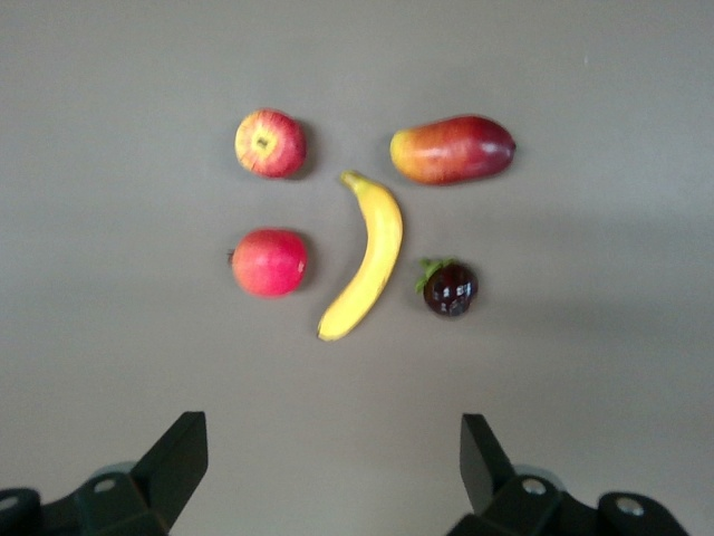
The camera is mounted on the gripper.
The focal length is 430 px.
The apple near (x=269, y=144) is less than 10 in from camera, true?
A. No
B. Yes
A
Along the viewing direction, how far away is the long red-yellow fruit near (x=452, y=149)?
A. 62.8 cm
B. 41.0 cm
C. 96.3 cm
B
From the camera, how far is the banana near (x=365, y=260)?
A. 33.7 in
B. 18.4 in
B
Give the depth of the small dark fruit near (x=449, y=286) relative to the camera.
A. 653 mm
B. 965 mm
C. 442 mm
C
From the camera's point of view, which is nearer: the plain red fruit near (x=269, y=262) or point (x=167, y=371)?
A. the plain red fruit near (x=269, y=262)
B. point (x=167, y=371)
A
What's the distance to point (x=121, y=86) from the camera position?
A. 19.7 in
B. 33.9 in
A
